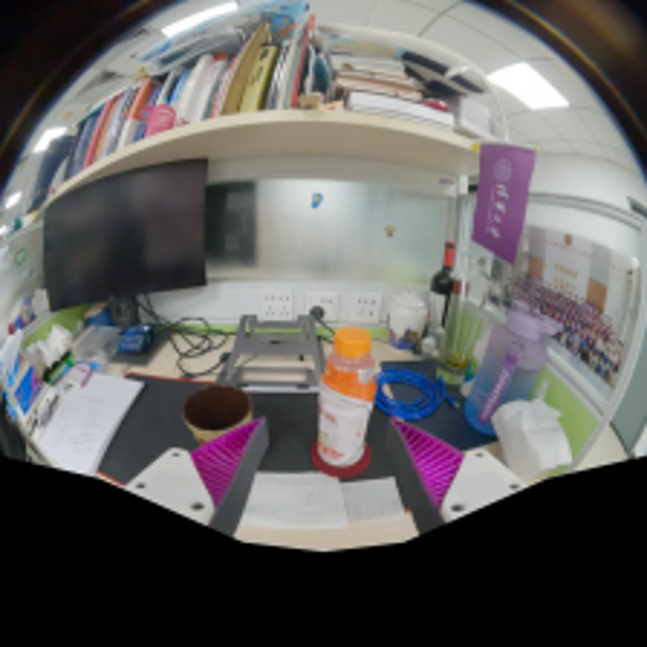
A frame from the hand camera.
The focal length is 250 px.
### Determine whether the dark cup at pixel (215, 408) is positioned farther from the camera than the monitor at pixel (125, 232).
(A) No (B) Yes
(A)

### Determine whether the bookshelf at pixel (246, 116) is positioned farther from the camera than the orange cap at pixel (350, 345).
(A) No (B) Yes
(B)

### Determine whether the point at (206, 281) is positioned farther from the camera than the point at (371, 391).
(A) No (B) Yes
(B)

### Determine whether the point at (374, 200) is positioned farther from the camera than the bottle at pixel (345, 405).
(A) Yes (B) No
(A)

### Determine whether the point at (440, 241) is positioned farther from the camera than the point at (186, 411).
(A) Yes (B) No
(A)

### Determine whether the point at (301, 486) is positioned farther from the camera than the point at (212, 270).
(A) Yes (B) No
(B)

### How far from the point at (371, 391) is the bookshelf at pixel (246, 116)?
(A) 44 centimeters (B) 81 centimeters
(A)

